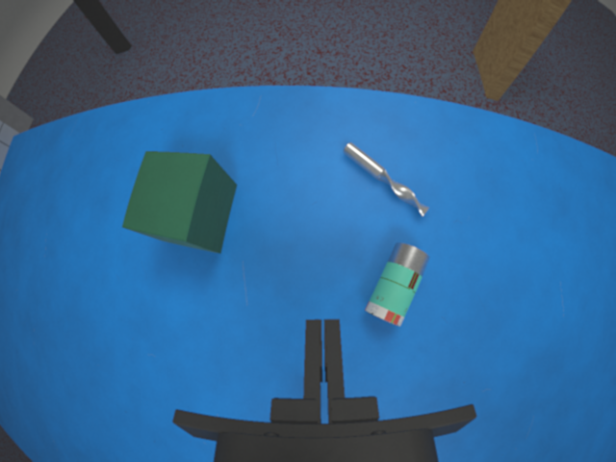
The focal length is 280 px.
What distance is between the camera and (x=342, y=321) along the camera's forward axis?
0.184 metres

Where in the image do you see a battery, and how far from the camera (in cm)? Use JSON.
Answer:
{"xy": [397, 283], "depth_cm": 16.1}

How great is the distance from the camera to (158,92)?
4.072ft

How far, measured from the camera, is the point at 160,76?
1.272 meters

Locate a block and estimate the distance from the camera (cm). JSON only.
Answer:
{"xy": [181, 200], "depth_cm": 15.3}

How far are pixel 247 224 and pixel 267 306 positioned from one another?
0.062 meters

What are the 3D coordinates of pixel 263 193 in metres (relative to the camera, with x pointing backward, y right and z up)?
(-0.208, -0.034, 0.028)

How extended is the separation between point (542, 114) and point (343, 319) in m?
1.665

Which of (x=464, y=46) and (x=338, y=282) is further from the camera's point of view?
(x=464, y=46)

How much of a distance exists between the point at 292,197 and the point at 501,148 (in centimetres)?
19.4

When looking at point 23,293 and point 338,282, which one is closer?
point 338,282

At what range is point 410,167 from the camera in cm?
20.2

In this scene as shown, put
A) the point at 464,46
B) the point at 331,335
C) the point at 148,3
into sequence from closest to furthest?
the point at 331,335 → the point at 464,46 → the point at 148,3

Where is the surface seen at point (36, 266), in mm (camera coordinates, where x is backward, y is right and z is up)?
(-222, -341, -43)

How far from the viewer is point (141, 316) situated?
197mm

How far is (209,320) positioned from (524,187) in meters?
0.287

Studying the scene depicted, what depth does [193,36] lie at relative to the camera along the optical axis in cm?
132.8

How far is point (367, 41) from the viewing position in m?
1.184

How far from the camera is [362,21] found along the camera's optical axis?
122.6 cm
